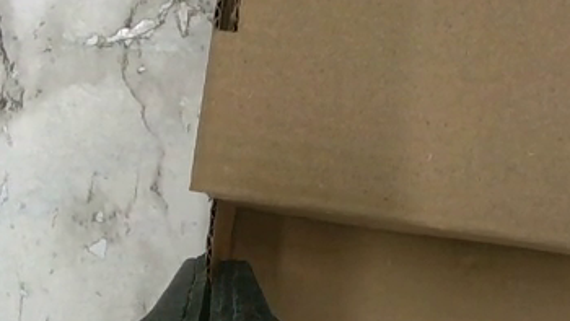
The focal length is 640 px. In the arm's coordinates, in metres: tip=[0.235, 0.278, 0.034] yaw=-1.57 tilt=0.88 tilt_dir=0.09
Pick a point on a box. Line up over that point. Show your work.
Box: pixel (481, 51)
Spot straight below the gripper: (225, 260)
Gap right in the picture ≈ 0.052 m
Gap up in the picture ≈ 0.042 m
Picture right, in the arm's axes = (cos(yaw), sin(yaw)) = (cos(-1.57), sin(-1.57)) = (0.001, -1.000)
Picture up, in the arm's axes = (-sin(yaw), cos(yaw)) = (1.000, 0.001)
Move = gap right * picture right + gap up * picture up = 0.052 * (0.001, -1.000) + 0.042 * (1.000, 0.001) = (0.042, -0.052) m
New position = tip + move = (0.235, 0.278) + (0.042, -0.052) = (0.277, 0.226) m
Distance to move = sqrt(0.042^2 + (-0.052)^2) = 0.067 m
Already lined up (within 0.02 m)? 0.067 >= 0.02, so no
